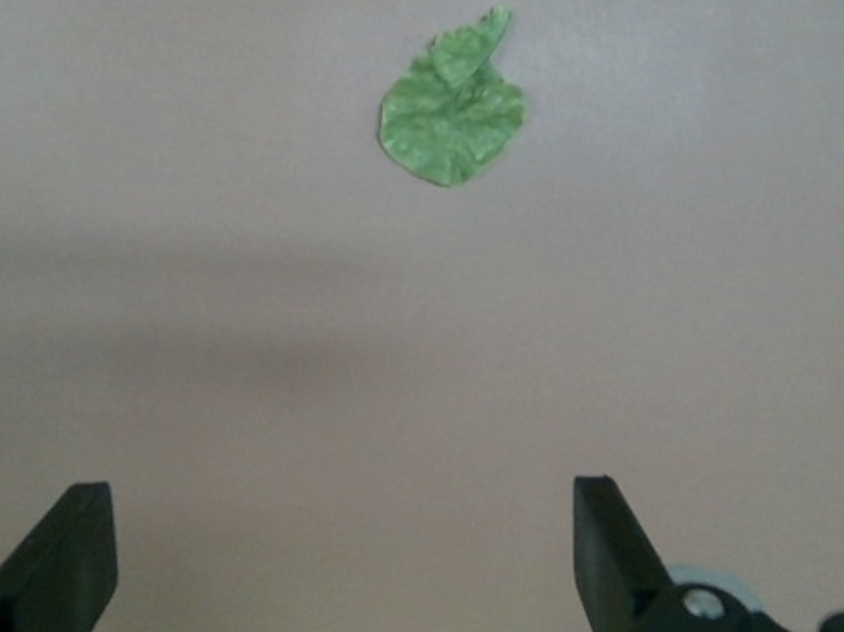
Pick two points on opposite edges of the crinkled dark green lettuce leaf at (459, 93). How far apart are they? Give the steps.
Real span ≈ 9.8 cm
Edges: (418, 58), (512, 137)
Span in the image = sqrt((512 - 418)^2 + (137 - 58)^2) = 123 px
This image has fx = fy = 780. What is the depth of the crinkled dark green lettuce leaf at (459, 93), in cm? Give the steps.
Depth = focal length * real span / span in the image = 780 * 9.8 / 123 = 62.1 cm
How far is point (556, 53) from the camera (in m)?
0.620
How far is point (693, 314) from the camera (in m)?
0.636
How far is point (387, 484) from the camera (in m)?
0.654
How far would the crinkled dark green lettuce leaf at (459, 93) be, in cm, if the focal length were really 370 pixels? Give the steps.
Depth = focal length * real span / span in the image = 370 * 9.8 / 123 = 29.5 cm
